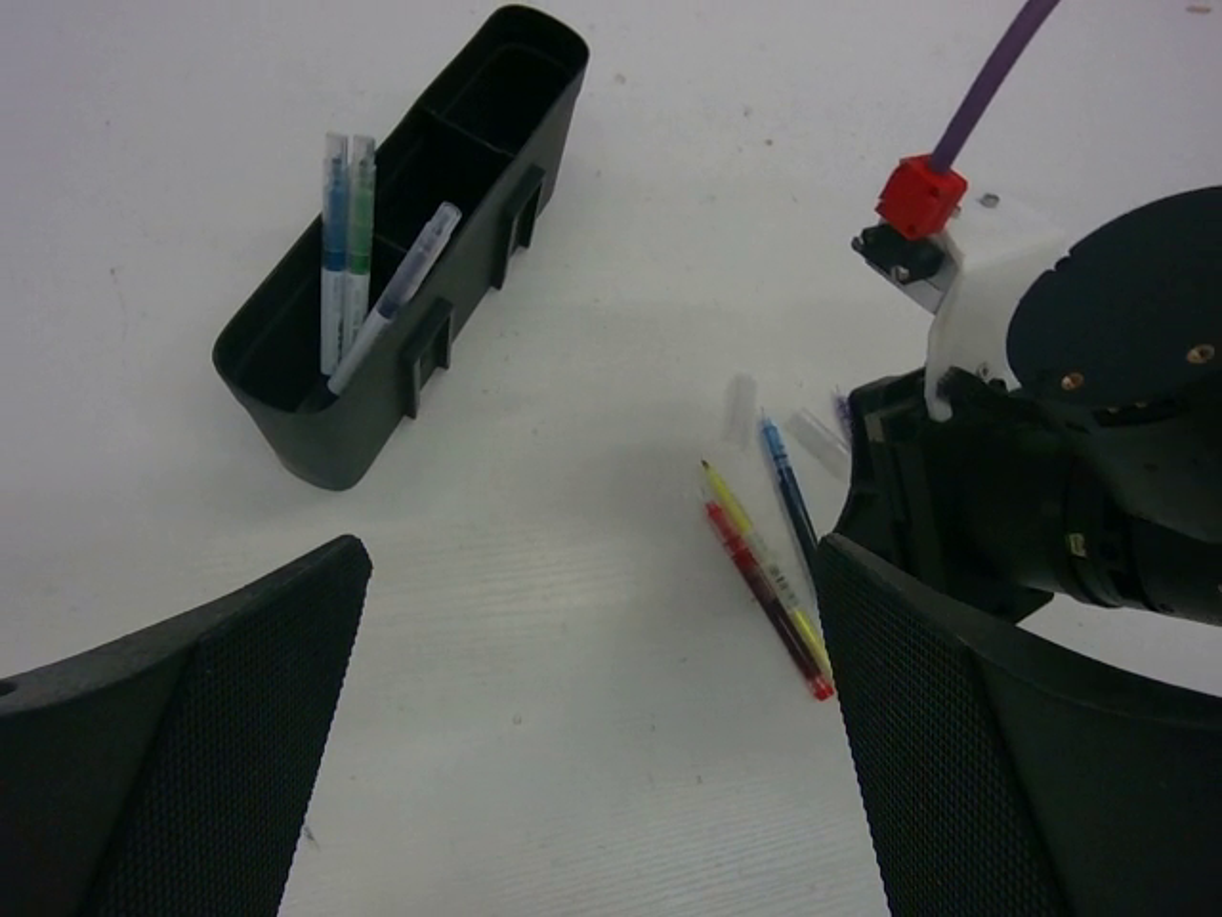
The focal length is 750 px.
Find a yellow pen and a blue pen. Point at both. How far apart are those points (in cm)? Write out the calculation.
Yellow pen: at (739, 520), depth ≈ 39.8 cm
Blue pen: at (337, 144), depth ≈ 27.8 cm
Gap in the image plane ≈ 22.7 cm
Depth gap = 39.8 − 27.8 = 12.0 cm
Total distance = √(gap in the image plane² + depth gap²) = √(22.7² + 12.0²) = 25.7 cm
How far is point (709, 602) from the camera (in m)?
0.385
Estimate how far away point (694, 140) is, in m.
0.489
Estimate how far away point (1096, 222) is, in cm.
55.8
